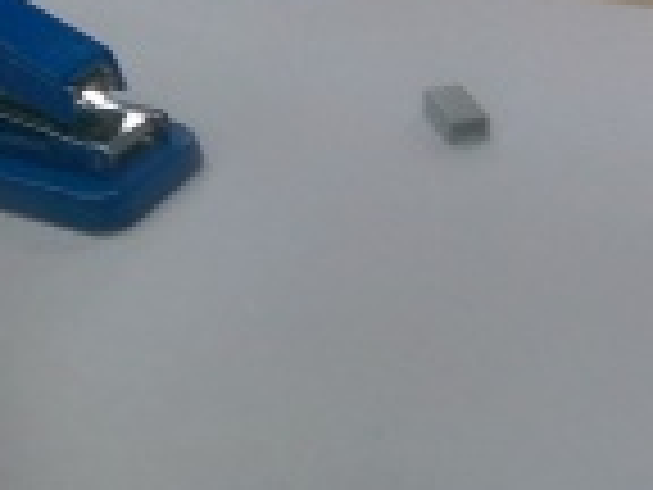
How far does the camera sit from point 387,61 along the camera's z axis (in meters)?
0.348

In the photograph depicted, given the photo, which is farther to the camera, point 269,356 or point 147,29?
point 147,29

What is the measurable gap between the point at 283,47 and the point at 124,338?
0.166m

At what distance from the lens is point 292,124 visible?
0.311 metres

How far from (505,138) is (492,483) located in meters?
0.139

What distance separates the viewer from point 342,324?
9.00 inches

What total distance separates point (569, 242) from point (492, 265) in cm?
2.4

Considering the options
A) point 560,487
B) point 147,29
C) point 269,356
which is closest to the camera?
point 560,487

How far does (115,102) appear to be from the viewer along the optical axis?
0.900 feet

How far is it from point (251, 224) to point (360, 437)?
83mm

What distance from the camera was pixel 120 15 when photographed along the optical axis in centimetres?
38.6

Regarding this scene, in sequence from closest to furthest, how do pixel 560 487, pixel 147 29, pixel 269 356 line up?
1. pixel 560 487
2. pixel 269 356
3. pixel 147 29

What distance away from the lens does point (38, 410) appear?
206mm

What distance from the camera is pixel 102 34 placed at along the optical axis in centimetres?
37.2

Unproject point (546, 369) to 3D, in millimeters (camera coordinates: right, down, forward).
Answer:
(48, 27, 215)

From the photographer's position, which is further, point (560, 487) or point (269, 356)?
point (269, 356)

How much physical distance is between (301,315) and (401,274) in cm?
2.9

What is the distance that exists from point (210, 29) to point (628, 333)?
8.34 inches

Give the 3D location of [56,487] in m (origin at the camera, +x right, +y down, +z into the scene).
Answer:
(-0.052, 0.047, 0.189)

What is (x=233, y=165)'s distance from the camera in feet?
0.950

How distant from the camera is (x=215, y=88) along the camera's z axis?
1.087 ft

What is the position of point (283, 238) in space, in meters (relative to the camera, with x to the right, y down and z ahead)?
(-0.011, -0.002, 0.258)
